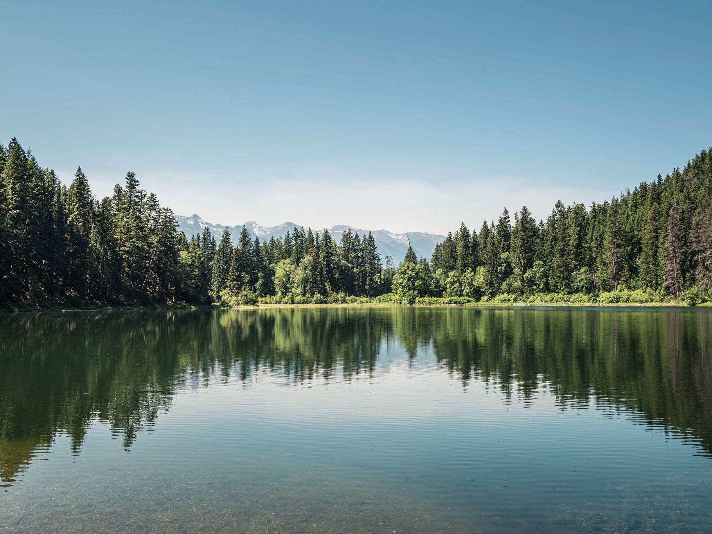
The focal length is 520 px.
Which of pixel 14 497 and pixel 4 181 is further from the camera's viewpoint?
pixel 4 181

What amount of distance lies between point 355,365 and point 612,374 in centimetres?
1336

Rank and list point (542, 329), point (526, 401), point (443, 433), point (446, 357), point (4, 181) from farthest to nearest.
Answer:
point (4, 181) → point (542, 329) → point (446, 357) → point (526, 401) → point (443, 433)

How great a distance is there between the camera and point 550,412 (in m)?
18.6

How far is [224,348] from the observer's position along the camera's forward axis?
3751 centimetres

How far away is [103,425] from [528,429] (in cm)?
1325

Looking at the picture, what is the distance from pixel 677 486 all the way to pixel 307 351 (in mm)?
26908

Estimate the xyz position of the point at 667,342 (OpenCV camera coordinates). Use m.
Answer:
(22.65, 5.54, 38.73)

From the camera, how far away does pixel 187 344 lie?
1568 inches

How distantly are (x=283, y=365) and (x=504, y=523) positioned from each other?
21221 mm

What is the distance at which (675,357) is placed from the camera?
102 feet

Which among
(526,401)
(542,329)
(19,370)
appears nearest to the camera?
(526,401)

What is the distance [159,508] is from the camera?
9.83 metres

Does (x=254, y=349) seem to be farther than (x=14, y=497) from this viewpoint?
Yes

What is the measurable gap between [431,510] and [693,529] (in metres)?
4.56

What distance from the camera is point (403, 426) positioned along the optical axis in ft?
54.9

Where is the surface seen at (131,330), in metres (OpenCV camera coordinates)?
(-21.74, 6.19, 49.75)

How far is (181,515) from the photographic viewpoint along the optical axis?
953 centimetres

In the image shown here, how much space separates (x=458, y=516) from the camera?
32.1 ft

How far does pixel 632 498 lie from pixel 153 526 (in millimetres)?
9380

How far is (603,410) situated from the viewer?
18921 mm

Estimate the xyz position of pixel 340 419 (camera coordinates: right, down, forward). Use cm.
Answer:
(-51, 512, 1741)

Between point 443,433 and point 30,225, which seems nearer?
point 443,433
